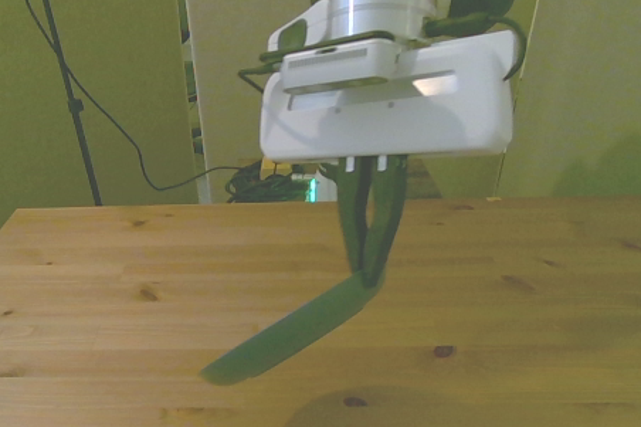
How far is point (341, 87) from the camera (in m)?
0.429
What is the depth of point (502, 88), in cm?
35.8
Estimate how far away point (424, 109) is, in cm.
38.4
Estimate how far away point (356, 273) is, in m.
0.425
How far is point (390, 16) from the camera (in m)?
0.383
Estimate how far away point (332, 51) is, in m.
0.424
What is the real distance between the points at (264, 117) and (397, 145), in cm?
12.5
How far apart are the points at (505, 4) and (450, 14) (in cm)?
4.8
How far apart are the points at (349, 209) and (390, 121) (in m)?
0.073
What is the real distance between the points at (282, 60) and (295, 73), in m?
0.016
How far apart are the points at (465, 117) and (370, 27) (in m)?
0.092
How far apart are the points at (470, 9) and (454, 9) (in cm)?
1.3
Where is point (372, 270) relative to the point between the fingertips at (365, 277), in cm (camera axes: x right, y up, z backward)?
0.3, 0.6, 1.3
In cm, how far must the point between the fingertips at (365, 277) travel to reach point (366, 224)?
4.3
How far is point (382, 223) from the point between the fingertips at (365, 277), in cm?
4.7
